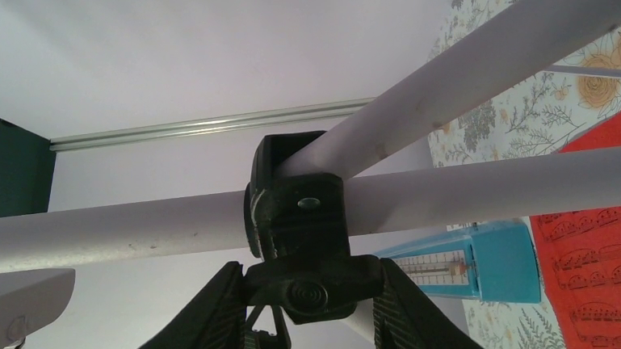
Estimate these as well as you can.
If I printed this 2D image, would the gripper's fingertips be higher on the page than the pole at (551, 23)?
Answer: no
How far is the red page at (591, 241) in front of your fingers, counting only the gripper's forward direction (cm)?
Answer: 18.0
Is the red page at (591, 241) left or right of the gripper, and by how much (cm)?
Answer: 24.7 to the right
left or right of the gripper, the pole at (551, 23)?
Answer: right
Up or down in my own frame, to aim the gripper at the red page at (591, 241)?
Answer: down
